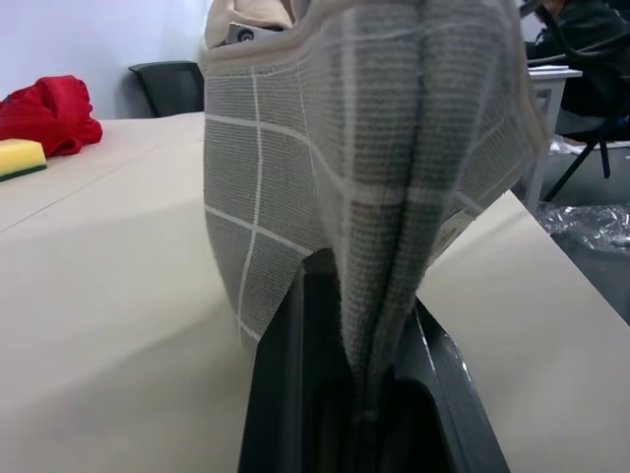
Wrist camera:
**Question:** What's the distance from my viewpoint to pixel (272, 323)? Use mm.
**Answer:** about 68 millimetres

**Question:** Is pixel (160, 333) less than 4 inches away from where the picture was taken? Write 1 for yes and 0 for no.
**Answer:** 0

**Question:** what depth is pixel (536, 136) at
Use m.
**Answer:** about 0.082 metres

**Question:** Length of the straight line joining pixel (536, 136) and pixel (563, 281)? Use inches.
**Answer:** about 6.1 inches

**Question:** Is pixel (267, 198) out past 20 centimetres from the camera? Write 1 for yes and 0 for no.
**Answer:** 0

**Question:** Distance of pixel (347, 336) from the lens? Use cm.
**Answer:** about 6.2 centimetres

